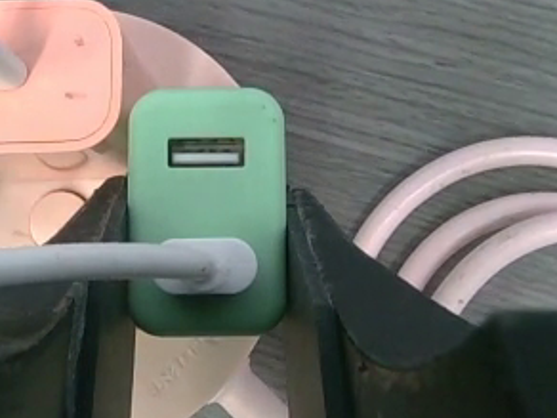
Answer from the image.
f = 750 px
### So how far is the spot at column 145, row 105 from the spot at column 121, row 375 in millimetres? Return JSON.
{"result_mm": 41}

### For this image, determine the depth of the green plug. In millimetres, please. Return JSON.
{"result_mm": 118}

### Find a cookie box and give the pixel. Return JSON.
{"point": null}

### Distance of the spot at column 445, row 52 from the lens in millimetres? Return JSON.
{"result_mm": 191}

